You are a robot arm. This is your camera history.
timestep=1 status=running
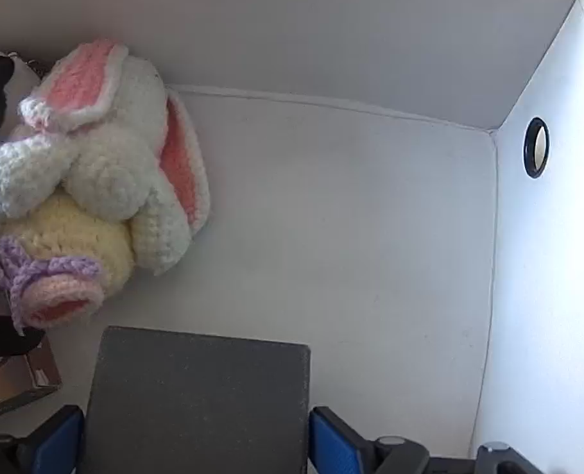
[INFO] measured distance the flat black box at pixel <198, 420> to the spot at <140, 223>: 7.5 cm
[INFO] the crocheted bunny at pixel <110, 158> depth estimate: 14.5 cm
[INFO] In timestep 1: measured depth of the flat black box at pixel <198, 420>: 12.3 cm
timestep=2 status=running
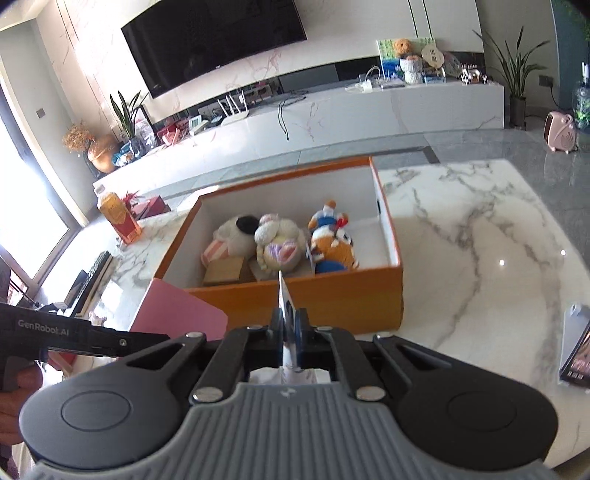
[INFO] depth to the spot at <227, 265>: 36.9 cm
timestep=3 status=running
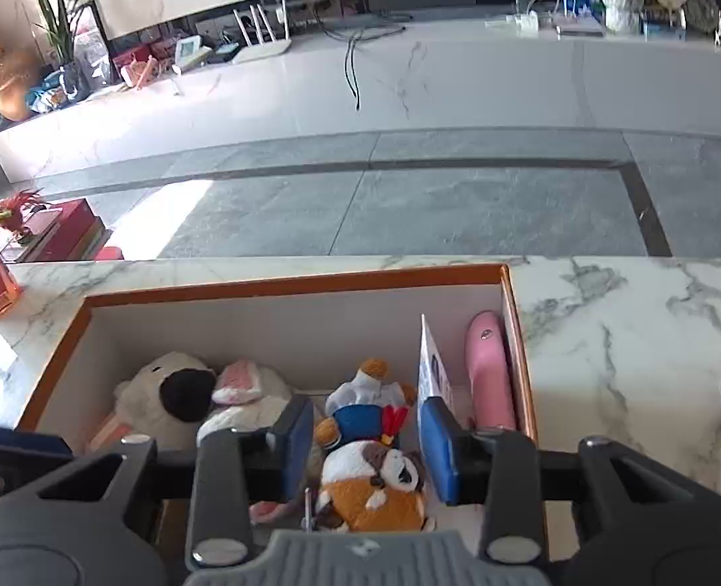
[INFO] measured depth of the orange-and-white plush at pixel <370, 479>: 23.6 cm
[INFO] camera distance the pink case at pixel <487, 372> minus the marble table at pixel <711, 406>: -4.0 cm
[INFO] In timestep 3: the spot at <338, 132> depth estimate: 158.0 cm
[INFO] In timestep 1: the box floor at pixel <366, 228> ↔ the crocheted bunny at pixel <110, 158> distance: 10.6 cm
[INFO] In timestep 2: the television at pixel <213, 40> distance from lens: 130.5 cm
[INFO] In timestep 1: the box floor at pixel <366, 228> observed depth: 20.0 cm
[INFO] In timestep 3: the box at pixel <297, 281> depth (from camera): 27.9 cm
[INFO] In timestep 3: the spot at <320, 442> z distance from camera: 26.2 cm
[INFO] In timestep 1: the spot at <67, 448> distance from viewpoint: 10.4 cm
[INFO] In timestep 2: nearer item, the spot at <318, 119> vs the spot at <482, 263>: the spot at <482, 263>
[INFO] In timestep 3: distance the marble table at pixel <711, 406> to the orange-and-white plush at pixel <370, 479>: 24.2 cm
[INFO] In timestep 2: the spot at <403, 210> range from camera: 40.8 cm
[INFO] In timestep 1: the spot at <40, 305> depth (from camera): 13.7 cm
